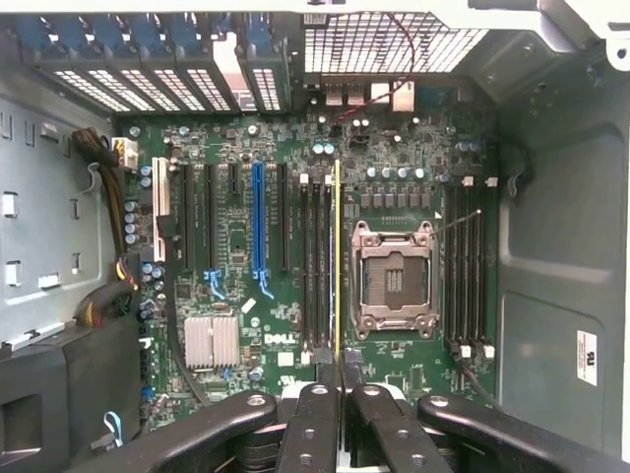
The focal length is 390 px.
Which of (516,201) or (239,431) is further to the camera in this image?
(516,201)

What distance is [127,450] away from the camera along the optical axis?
77mm

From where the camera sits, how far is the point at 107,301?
26.9cm

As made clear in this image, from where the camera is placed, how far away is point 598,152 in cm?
22.5

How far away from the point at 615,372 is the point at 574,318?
0.139 feet

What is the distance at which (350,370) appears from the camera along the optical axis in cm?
13.7

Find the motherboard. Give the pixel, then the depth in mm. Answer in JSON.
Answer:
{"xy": [247, 295], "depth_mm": 335}

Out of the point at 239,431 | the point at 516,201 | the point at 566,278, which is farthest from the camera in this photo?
the point at 516,201

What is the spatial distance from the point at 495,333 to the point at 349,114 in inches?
9.00

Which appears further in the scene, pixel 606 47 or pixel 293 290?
pixel 293 290

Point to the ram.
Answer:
(337,255)

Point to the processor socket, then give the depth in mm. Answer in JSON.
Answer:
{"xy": [395, 280], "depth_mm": 335}

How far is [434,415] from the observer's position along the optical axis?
0.096 metres

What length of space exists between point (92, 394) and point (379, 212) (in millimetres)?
249

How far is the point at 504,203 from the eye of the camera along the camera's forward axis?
0.333m

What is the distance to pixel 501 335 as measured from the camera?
335mm

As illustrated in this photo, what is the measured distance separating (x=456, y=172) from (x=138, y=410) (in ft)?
1.075

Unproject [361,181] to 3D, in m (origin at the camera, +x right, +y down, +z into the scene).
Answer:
(0.041, -0.051, 0.334)

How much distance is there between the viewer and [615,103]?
0.208m

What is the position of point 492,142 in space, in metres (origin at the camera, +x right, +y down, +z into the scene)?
(0.155, -0.086, 0.335)
